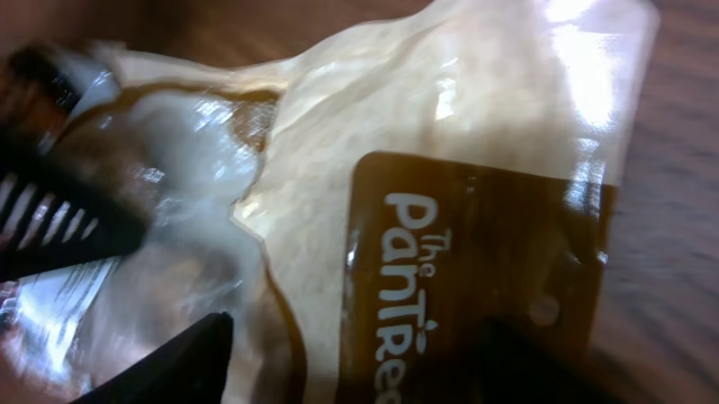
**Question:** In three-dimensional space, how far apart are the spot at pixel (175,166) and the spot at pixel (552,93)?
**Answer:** It comes to 0.120 m.

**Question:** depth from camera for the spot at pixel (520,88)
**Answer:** Somewhere near 0.089 m.

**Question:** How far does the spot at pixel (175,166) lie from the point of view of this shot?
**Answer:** Around 0.129 m.

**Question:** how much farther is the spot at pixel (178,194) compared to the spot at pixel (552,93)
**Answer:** 0.039 m more distance.

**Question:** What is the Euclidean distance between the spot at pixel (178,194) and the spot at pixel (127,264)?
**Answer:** Looks like 0.031 m.

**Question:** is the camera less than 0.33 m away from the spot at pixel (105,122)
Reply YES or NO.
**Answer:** YES

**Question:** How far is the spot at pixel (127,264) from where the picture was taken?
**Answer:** The depth is 0.128 m.

